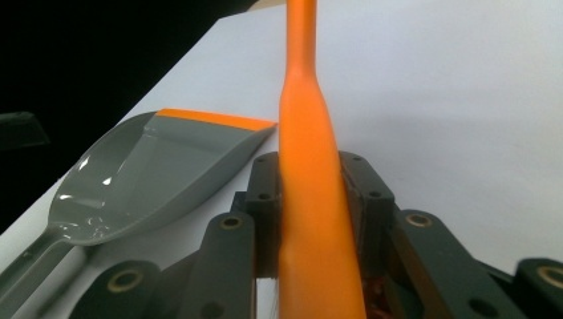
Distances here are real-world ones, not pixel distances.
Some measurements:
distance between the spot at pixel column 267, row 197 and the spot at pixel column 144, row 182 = 214 mm
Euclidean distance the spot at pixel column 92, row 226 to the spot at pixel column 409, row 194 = 219 mm
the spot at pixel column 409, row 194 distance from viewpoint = 143 mm
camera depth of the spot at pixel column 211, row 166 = 183 mm
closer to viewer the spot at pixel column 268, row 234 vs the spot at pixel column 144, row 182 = the spot at pixel column 268, row 234
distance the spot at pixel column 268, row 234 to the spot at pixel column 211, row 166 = 116 mm
